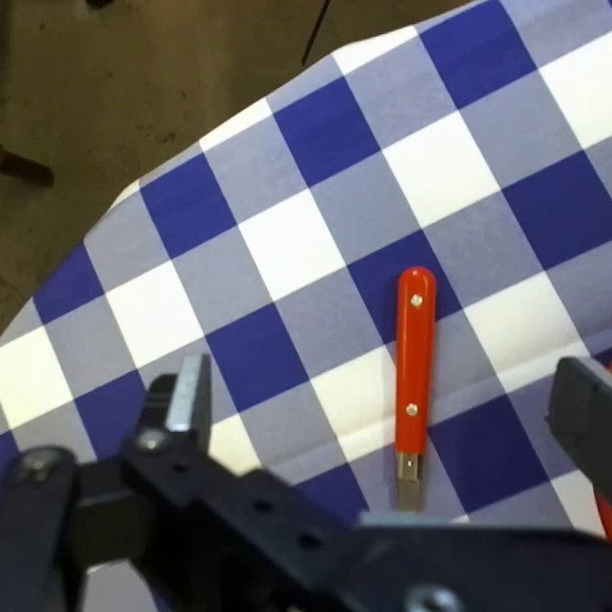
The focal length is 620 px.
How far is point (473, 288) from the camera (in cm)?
29.9
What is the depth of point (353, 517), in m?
0.306
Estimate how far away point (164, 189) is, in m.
0.334
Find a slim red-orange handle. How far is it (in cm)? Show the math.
Position in the image: (417, 281)
Edges: (410, 453), (418, 267)
Span in the image = sqrt((418 - 410)^2 + (453 - 267)^2) = 186 px
Actual span ≈ 8.7 cm
Depth = focal length * actual span / span in the image = 620 * 8.7 / 186 = 29.0 cm
